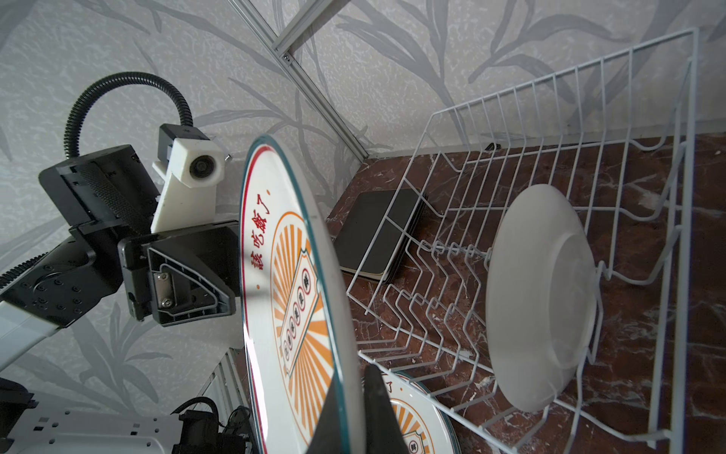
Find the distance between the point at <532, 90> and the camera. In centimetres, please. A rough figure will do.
44
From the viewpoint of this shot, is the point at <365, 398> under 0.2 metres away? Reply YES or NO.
YES
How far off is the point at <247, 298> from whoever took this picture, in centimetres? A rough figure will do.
22
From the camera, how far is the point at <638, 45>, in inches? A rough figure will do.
13
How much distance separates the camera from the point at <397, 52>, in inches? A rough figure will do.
21
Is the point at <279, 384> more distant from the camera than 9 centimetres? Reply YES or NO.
YES
